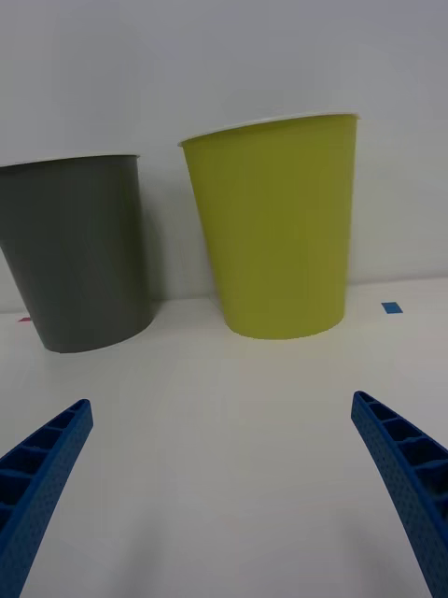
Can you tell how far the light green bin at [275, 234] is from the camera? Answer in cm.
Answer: It's 38.0 cm away.
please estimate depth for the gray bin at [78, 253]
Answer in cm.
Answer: Somewhere near 42.5 cm.
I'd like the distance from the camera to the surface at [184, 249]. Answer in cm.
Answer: That's 58.9 cm.
